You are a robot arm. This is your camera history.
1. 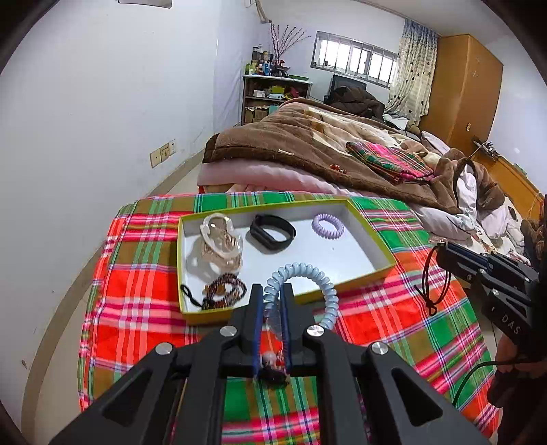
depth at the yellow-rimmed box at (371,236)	0.31 meters
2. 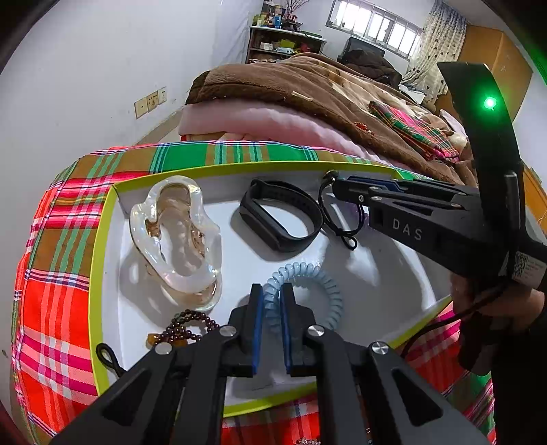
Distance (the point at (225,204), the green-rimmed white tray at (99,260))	0.11 meters
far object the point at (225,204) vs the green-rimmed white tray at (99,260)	the point at (225,204)
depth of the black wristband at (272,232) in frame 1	0.32 meters
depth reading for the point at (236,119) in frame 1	2.00 meters
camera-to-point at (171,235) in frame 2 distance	0.14 meters
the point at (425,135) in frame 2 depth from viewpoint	0.57 meters
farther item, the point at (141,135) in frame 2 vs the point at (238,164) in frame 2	the point at (141,135) in frame 2
